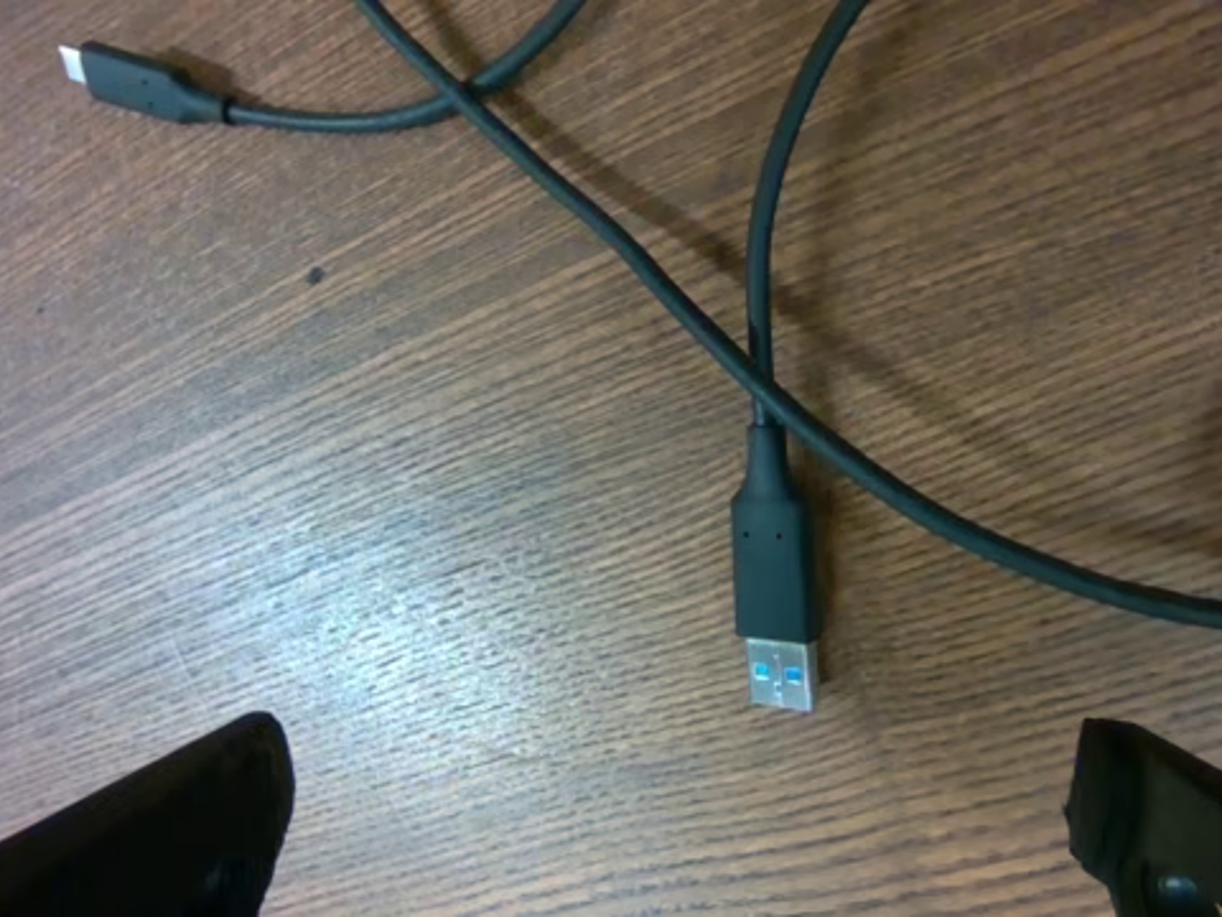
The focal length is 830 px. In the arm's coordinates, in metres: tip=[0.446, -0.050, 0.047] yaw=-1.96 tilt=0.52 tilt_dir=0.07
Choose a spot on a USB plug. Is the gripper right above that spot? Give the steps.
USB plug: at (772, 548)
Going straight down, the gripper lands at: (764, 667)
Error right in the picture ≈ 0.001 m
Error up in the picture ≈ 0.020 m
Picture right, in the arm's axes = (cos(yaw), sin(yaw)) = (cos(-1.96), sin(-1.96)) = (-0.379, -0.925)
Picture up, in the arm's axes = (-sin(yaw), cos(yaw)) = (0.925, -0.379)
Move = error right · picture right + error up · picture up = 0.001 · (-0.379, -0.925) + 0.020 · (0.925, -0.379) = (0.018, -0.009) m
New position = tip + move = (0.446, -0.050) + (0.018, -0.009) = (0.464, -0.059) m
Distance to move = √(0.018² + (-0.009)²) = 0.02012 m
Lined up (within 0.02 m)? 0.02012 ≥ 0.02, so no
